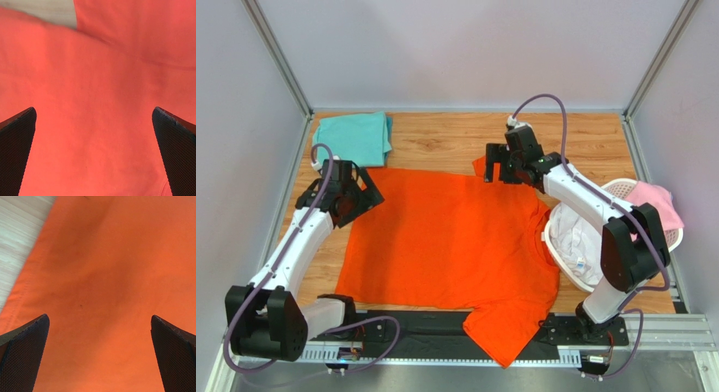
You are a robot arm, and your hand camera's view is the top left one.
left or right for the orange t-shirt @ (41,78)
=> It's left for the orange t-shirt @ (41,78).
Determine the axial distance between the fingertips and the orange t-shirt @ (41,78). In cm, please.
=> 10.8 centimeters along the approach axis.
